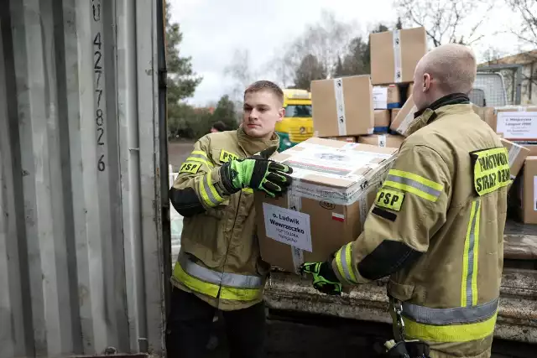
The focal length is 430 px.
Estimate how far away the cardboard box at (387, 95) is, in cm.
473.0
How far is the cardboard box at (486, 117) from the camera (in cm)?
395.5
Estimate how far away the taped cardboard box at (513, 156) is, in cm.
329.3
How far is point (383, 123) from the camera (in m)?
4.672
